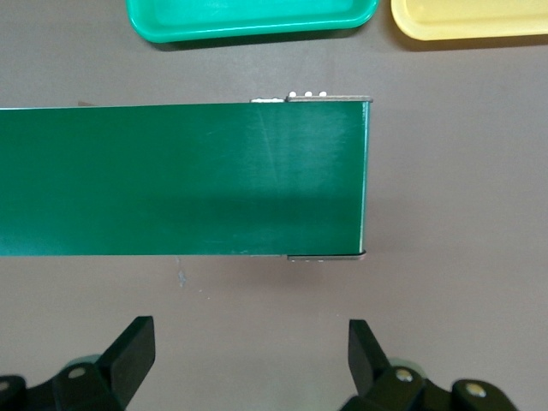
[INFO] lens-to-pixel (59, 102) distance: 15 inches
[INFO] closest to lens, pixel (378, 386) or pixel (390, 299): pixel (378, 386)
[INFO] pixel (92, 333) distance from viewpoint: 18 inches
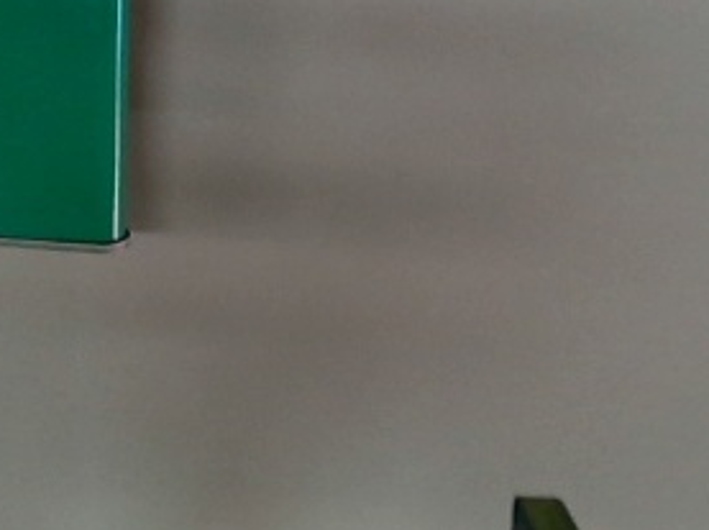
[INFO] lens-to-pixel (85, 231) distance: 20 inches
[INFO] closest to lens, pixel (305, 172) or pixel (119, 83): pixel (119, 83)
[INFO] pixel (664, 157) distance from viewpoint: 22 inches
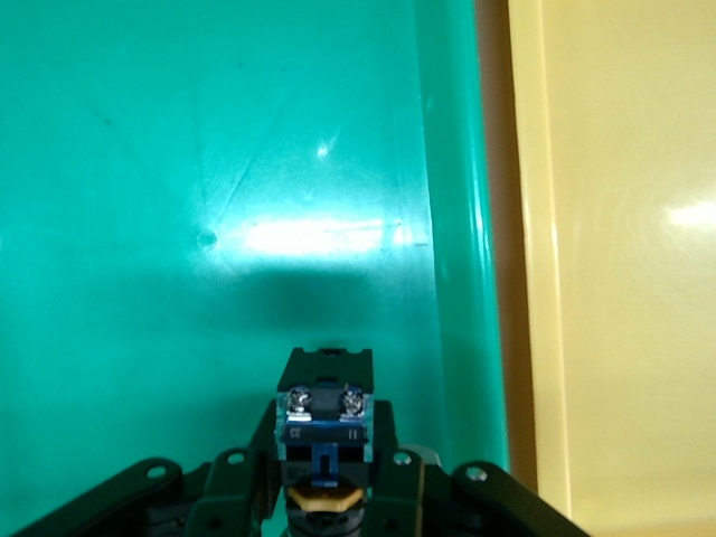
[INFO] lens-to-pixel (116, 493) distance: 4 inches
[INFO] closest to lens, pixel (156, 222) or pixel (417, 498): pixel (417, 498)
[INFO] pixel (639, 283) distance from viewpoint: 9 inches
